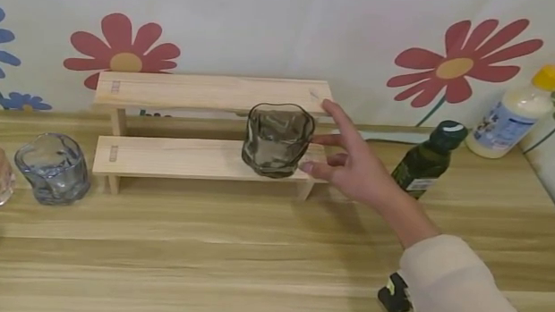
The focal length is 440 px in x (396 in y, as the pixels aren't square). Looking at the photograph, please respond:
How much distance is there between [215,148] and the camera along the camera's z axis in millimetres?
564

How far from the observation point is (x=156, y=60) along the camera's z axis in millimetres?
571

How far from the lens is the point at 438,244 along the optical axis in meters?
0.437

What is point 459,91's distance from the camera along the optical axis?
2.260 ft

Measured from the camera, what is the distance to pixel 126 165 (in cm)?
52.4

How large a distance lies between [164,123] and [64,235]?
0.811 feet

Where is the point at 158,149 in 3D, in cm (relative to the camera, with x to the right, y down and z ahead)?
(-15.2, -1.0, 54.9)

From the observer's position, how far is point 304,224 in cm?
57.7

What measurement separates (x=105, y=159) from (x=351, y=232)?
1.084ft

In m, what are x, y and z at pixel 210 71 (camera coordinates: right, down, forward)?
(-0.093, -0.128, 0.609)

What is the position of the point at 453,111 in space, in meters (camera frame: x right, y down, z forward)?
(0.247, -0.069, 0.712)

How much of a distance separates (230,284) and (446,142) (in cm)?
29.7

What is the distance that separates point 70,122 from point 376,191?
44.5cm

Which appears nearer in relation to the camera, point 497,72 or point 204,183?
point 204,183

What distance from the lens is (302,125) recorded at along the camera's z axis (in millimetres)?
550

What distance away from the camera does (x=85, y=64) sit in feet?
1.812

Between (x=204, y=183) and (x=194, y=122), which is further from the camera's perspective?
(x=194, y=122)

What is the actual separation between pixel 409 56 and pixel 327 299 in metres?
0.355

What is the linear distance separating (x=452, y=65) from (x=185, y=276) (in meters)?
0.456

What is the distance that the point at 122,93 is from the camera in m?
0.526
